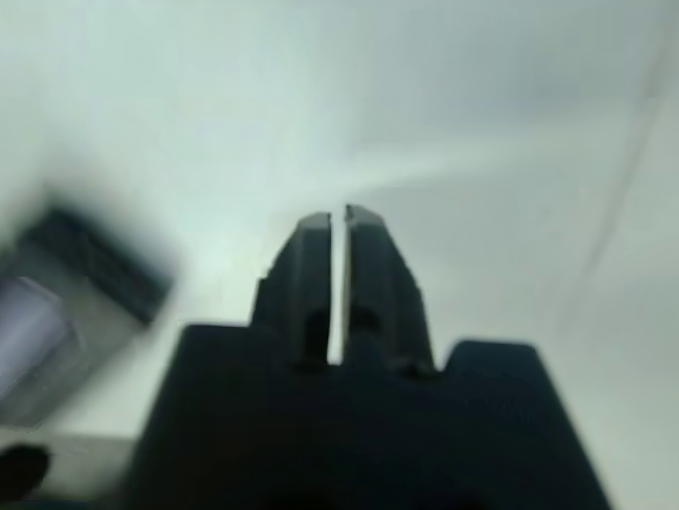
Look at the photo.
Pixel (116,302) has a depth from the camera of 14 cm.
The camera sees pixel (80,62) at a depth of 13 cm.
The z-distance from the camera to pixel (4,333) is 14 cm.
